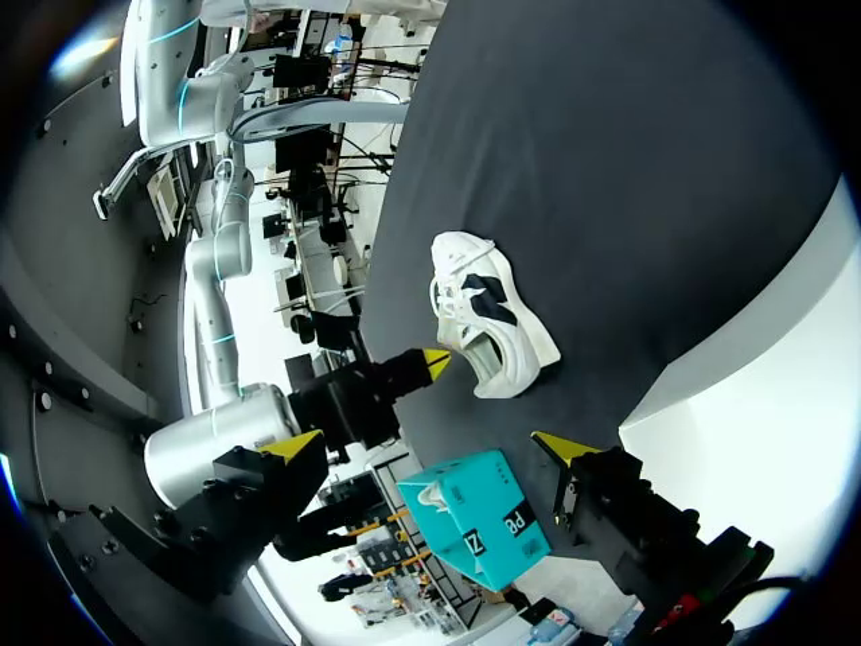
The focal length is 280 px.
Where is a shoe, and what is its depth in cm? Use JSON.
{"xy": [489, 326], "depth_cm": 36.0}
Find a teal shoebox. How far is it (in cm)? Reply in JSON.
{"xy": [474, 517], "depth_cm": 44.7}
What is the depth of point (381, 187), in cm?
248.5
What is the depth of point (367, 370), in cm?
29.9
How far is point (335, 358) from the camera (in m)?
2.962
